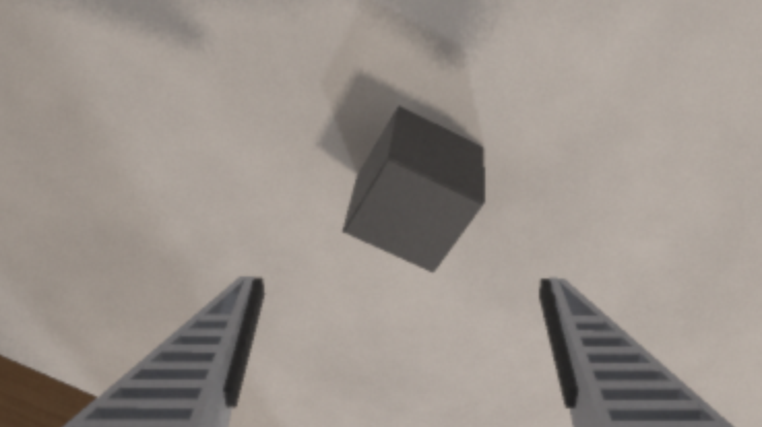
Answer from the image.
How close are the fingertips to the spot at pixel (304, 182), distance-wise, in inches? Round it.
3
